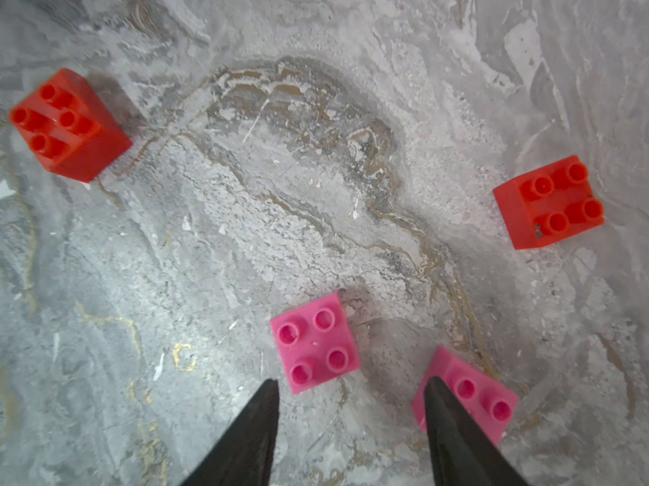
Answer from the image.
The off-center distance of the pink lego brick at (314, 338) from the gripper centerline is 19 mm to the left.
The picture puts the pink lego brick at (314, 338) at a depth of 121 mm.
